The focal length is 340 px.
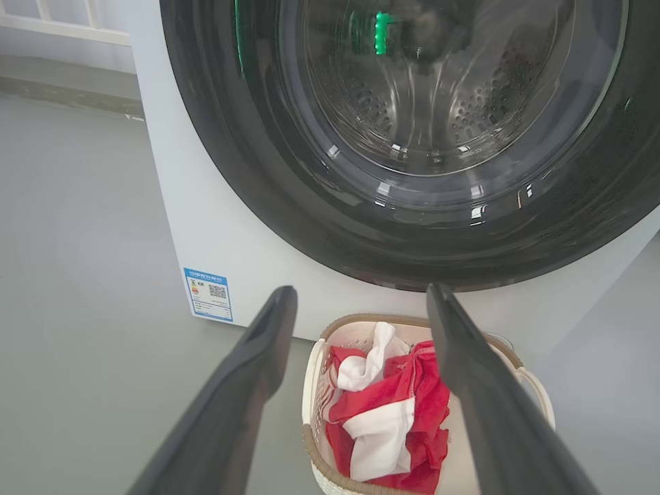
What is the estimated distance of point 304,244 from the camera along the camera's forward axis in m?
0.40

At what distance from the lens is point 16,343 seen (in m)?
0.56

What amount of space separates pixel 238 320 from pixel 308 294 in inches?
6.11

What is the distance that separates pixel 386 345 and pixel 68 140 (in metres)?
1.16

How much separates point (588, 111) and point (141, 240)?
32.19 inches

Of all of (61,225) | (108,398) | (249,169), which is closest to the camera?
(249,169)

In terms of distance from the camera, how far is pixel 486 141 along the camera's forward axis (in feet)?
1.12

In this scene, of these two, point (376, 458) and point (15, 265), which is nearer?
point (376, 458)

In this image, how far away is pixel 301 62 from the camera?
0.32 meters

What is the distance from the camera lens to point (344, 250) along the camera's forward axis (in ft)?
1.29

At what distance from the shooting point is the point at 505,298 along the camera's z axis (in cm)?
43.1

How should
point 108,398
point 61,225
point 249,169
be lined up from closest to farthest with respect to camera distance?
point 249,169, point 108,398, point 61,225

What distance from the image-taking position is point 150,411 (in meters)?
0.49

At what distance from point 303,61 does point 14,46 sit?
150.7cm

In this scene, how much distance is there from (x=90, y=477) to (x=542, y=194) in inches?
24.29

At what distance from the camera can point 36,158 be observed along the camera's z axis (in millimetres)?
970

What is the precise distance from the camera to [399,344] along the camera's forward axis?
477 millimetres

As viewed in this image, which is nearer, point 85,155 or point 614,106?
point 614,106

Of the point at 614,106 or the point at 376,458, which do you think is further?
the point at 376,458

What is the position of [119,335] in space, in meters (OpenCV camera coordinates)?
(-0.347, 0.146, 0.585)

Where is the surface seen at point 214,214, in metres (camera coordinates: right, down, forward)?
(-0.147, -0.043, 0.445)

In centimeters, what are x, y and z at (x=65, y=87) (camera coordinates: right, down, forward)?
(-84.0, -50.9, 109.2)

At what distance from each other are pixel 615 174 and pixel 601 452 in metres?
0.47
